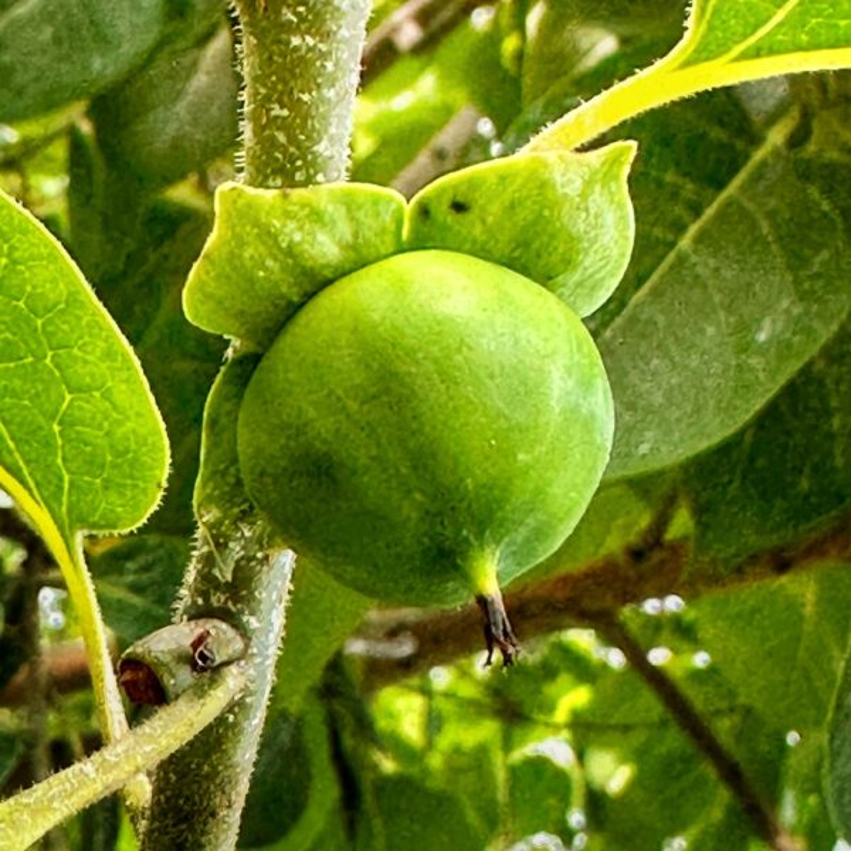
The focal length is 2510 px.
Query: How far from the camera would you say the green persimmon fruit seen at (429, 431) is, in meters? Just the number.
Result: 0.132
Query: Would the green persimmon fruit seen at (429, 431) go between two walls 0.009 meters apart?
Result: No
